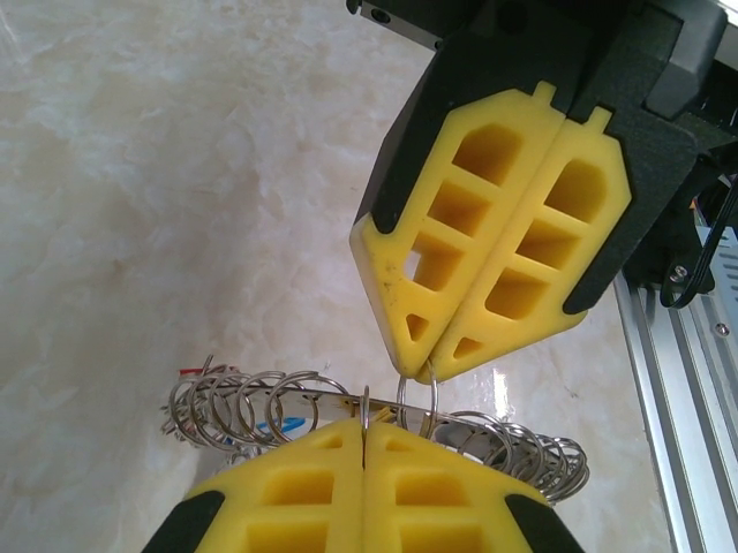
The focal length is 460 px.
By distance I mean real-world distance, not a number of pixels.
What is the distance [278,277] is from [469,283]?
0.234m

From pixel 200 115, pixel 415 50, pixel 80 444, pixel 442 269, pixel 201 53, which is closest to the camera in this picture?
pixel 442 269

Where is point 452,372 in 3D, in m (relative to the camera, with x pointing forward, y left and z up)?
(0.100, -0.020, -0.020)

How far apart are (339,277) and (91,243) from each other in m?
0.169

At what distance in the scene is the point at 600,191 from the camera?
0.281ft

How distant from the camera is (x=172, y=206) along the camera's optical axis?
0.327 m

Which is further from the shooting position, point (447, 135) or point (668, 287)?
point (668, 287)

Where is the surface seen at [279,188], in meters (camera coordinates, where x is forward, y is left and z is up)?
(0.349, 0.063, 0.071)

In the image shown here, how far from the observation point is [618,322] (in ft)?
1.093

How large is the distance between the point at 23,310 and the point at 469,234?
0.296 meters

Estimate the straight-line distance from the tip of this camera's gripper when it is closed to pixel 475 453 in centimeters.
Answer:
4.3

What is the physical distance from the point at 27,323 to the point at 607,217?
31.4 cm

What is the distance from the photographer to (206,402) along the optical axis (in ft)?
0.437

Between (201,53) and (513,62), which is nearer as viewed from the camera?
(513,62)

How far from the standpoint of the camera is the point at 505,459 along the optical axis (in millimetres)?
120

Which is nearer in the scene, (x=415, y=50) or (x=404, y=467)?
(x=404, y=467)

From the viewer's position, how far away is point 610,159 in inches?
3.26

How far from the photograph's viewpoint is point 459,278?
91mm

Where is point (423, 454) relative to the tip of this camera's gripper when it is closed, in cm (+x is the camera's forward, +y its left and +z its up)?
(-1.8, -1.0, 0.5)

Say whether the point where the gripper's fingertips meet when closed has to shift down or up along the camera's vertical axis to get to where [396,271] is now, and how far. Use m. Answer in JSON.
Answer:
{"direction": "up", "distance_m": 0.036}

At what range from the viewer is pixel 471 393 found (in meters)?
0.291

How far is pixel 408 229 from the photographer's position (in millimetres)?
88

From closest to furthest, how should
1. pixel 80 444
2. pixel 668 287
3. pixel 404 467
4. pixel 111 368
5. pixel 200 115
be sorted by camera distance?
1. pixel 404 467
2. pixel 80 444
3. pixel 111 368
4. pixel 668 287
5. pixel 200 115

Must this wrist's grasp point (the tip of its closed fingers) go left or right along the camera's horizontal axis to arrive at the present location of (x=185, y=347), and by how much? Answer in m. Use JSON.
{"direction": "left", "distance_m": 0.110}

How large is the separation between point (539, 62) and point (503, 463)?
97 mm

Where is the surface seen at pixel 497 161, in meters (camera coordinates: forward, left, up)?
(0.088, -0.026, 0.023)

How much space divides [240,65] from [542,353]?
0.354 meters
